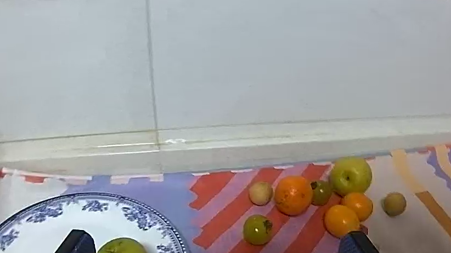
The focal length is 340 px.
Input: Would you mind estimating how wide the small orange seen at 292,191 is in cm? A rough figure will do. Answer in JSON.
Output: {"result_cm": 4}
